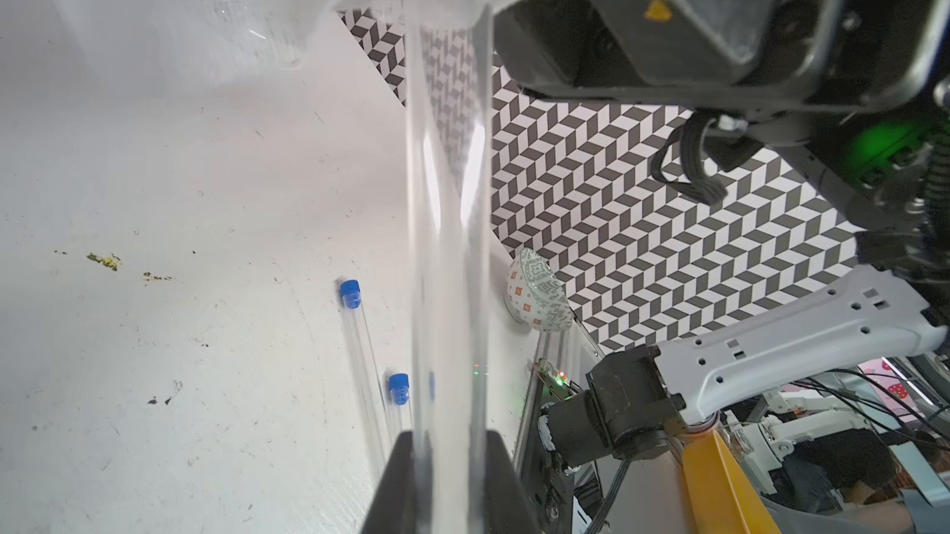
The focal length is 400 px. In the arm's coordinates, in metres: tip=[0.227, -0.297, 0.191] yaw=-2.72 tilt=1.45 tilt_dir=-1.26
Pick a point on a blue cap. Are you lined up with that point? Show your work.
Blue cap: at (397, 384)
Spot straight below the gripper: below the image
Offset right in the image ≈ 0.123 m
Offset up in the image ≈ 0.137 m
Image right, in the arm's axes = (cos(yaw), sin(yaw)) = (cos(-2.72), sin(-2.72)) = (-0.912, -0.409)
Image up, in the arm's axes = (-sin(yaw), cos(yaw)) = (0.409, -0.912)
Move = offset right × image right + offset up × image up = 0.123 × (-0.912, -0.409) + 0.137 × (0.409, -0.912) = (-0.056, -0.175) m
Target = tip + move = (0.227, -0.297) + (-0.056, -0.175) = (0.171, -0.472) m
Distance to move = √((-0.056)² + (-0.175)²) = 0.184 m
Lined up (within 0.02 m)? 0.184 ≥ 0.02, so no
